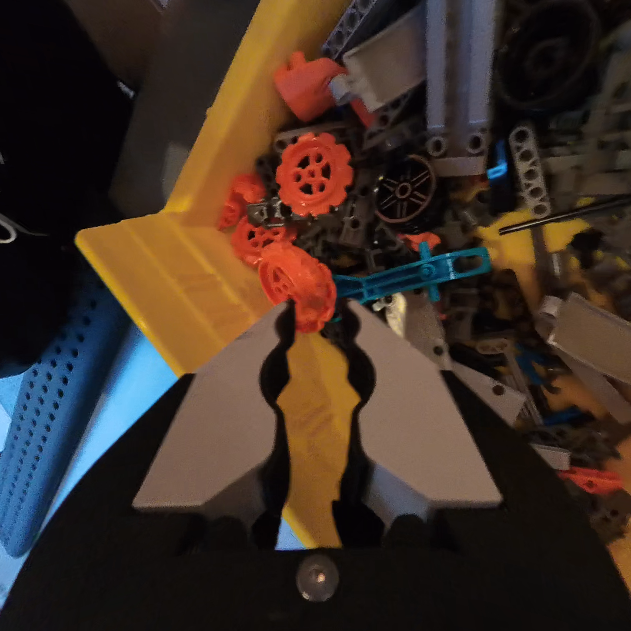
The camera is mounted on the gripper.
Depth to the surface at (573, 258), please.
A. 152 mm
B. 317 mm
A.
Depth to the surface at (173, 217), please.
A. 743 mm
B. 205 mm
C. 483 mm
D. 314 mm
B.
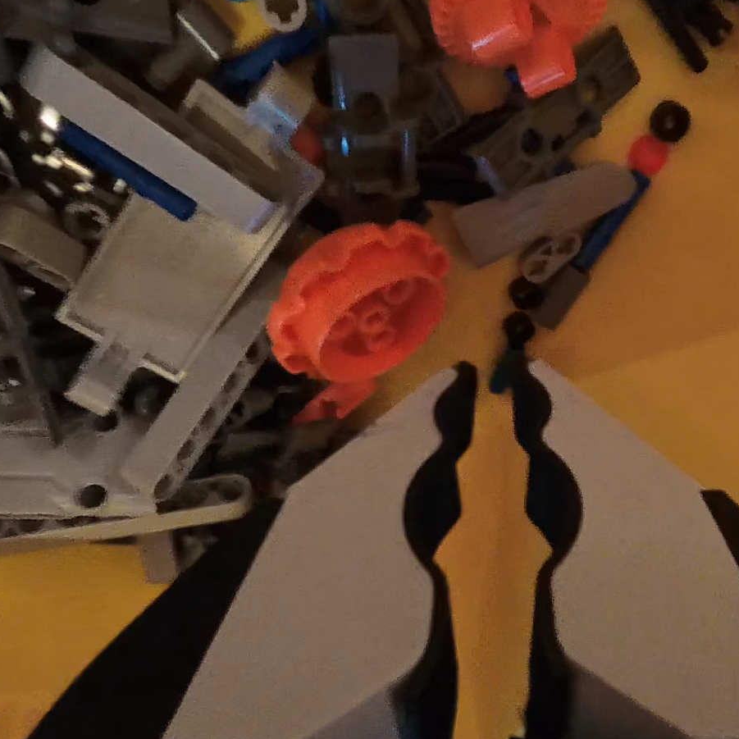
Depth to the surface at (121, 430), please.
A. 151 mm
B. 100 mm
A.
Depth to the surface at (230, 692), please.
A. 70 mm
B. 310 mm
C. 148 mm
A.
